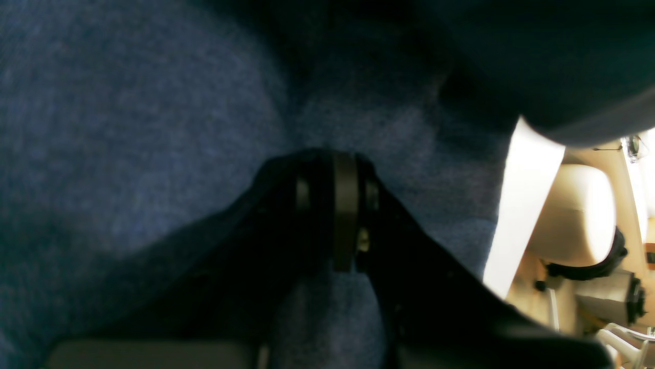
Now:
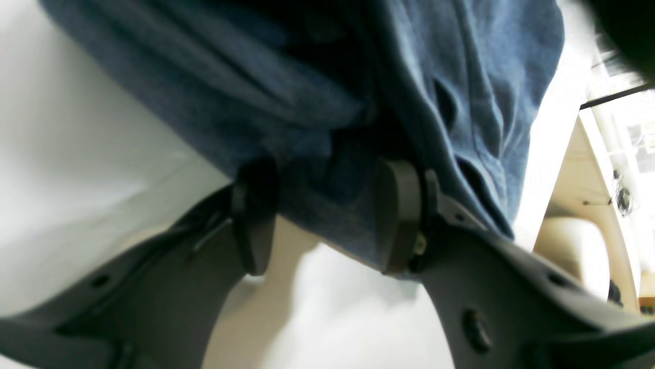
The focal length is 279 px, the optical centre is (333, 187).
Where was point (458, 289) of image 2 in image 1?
on the gripper
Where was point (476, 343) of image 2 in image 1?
on the gripper
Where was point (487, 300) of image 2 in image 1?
on the gripper
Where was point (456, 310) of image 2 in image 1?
on the gripper
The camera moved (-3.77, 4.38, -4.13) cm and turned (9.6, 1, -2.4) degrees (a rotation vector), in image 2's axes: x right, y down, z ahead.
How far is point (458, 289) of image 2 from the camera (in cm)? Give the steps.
Same point in image 1: it moves with the camera, so can't triangulate
Estimated depth ≈ 7.6 cm
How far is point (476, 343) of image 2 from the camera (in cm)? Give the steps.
Same point in image 1: it moves with the camera, so can't triangulate
Estimated depth ≈ 6.9 cm
